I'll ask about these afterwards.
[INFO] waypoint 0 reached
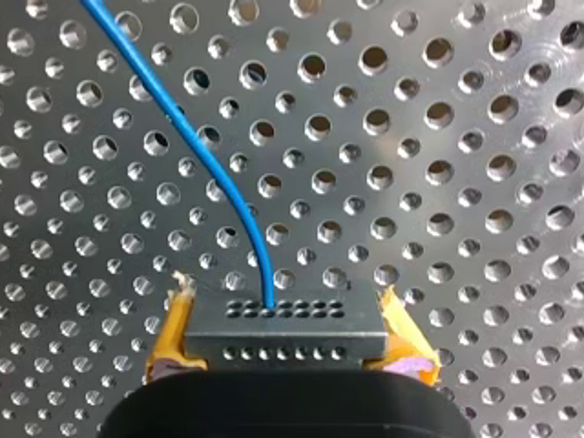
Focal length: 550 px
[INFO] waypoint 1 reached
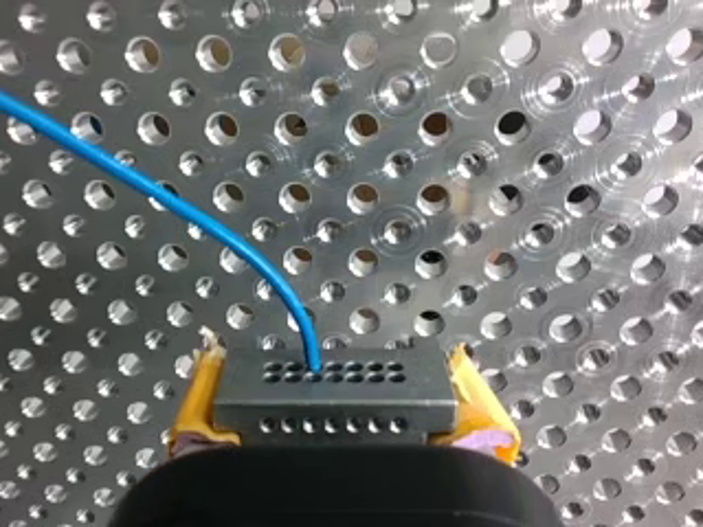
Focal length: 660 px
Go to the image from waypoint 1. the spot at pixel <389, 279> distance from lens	20.2 cm
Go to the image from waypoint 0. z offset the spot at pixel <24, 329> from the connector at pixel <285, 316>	13.1 cm
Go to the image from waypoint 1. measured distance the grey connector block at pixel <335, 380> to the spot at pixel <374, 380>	0.7 cm
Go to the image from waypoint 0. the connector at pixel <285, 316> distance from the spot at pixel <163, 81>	11.1 cm
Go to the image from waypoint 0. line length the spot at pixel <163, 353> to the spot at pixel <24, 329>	16.7 cm
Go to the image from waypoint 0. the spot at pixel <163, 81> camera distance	19.2 cm
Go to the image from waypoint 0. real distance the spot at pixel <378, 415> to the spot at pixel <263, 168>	13.4 cm
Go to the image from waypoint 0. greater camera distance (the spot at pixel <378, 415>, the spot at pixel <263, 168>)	the spot at pixel <263, 168>
